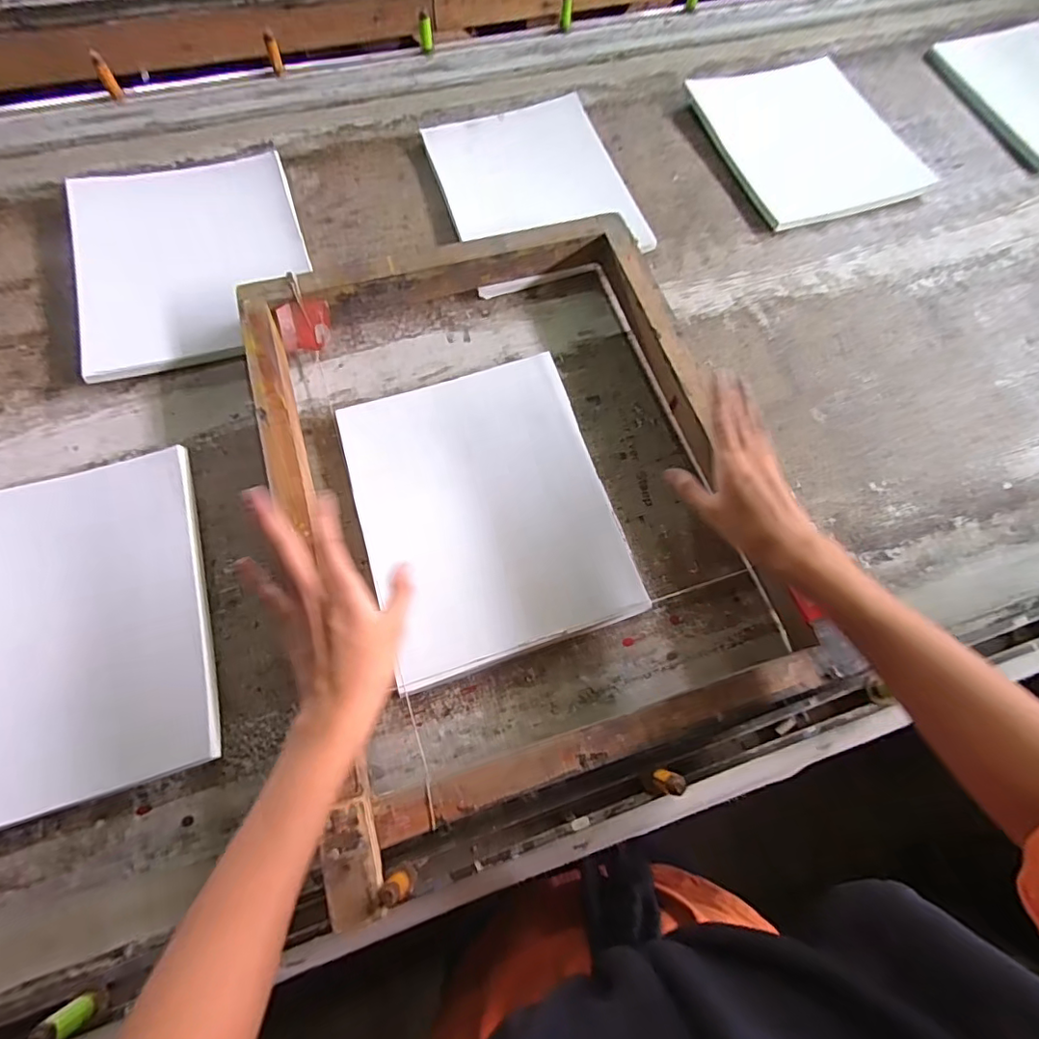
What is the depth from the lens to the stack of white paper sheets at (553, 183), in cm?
64.5
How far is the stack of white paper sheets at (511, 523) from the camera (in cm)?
49.1
